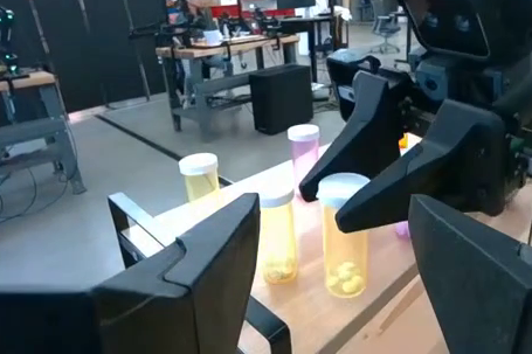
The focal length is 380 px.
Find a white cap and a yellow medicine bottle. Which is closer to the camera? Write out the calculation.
White cap: at (340, 185), depth ≈ 20.2 cm
Yellow medicine bottle: at (200, 165), depth ≈ 26.6 cm
Depths: 20.2 < 26.6
Closer to the camera: white cap
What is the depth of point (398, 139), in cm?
24.7
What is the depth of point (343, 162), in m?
0.22
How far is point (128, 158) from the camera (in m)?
3.24
